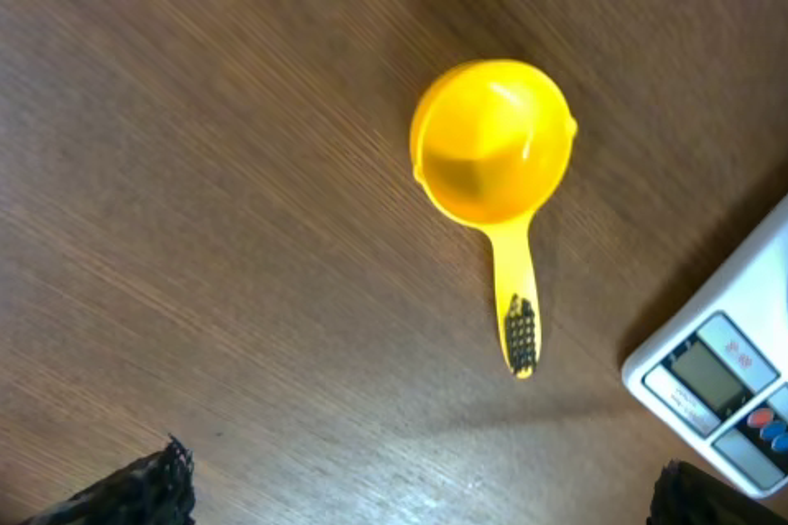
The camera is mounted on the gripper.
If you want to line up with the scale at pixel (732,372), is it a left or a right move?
right

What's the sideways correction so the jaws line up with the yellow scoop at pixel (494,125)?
2.8 cm right

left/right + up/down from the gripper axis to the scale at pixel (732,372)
16.6 cm right; 9.4 cm down

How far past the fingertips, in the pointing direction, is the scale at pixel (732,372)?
17.4 cm

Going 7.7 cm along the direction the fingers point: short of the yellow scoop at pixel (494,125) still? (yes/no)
yes

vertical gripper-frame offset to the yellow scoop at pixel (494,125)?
3.7 cm up

